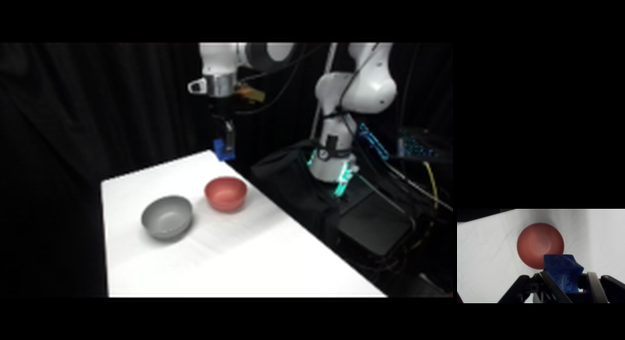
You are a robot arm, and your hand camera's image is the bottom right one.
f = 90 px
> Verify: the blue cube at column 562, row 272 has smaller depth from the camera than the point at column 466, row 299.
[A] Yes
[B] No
A
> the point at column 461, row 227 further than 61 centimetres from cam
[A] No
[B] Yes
A
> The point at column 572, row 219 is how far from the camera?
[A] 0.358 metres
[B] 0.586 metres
A
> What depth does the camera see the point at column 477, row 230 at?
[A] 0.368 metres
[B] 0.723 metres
A
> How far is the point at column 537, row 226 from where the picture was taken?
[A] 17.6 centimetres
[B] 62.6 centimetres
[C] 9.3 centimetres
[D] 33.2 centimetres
D
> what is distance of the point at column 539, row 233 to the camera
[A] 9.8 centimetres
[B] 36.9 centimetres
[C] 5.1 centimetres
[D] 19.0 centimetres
B
